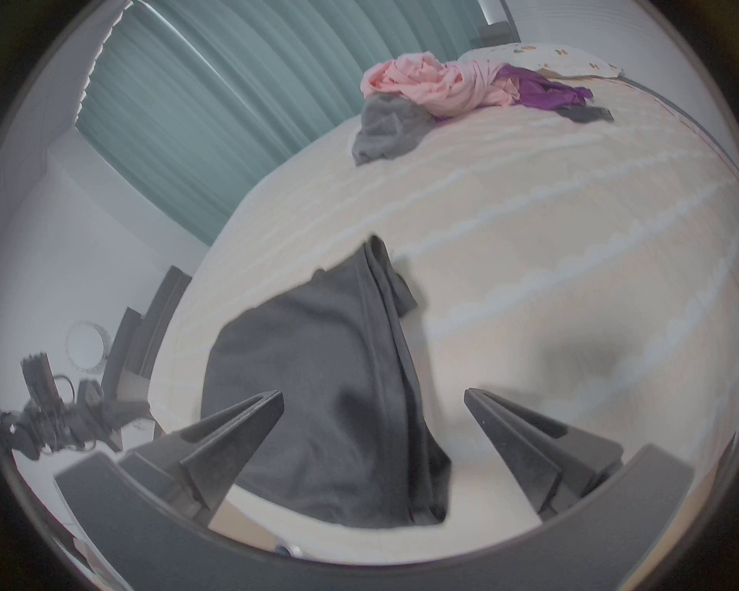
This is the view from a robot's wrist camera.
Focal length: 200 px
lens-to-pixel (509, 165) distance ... 16.7 cm
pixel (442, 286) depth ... 14.7 cm
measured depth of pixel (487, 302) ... 12.4 cm
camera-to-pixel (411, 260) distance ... 17.4 cm
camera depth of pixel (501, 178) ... 16.6 cm
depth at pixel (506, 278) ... 12.3 cm
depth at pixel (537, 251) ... 11.8 cm
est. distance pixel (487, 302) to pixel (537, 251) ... 5.8 cm
